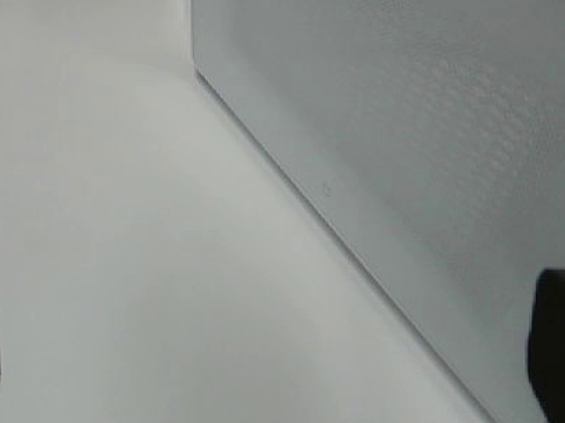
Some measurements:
If you stretched a string from the spot at (165, 151) straight to the door near (449, 121), how long would it be?
Answer:
Measured point to point, the spot at (165, 151) and the door near (449, 121) are 0.233 metres apart.
The door near (449, 121) is how far from the camera?
Answer:
The depth of the door near (449, 121) is 0.311 metres.
Can you see whether the spot at (435, 32) or the spot at (361, 336) is farther from the camera?
Answer:
Of the two, the spot at (435, 32) and the spot at (361, 336), the farther is the spot at (361, 336).
Does the spot at (358, 158) lie farther from the camera than the spot at (439, 60)? Answer yes or no.
Answer:
yes
Can you tell how far the spot at (165, 151) is from the camera?
Answer:
The camera's distance to the spot at (165, 151) comes out to 0.482 metres.
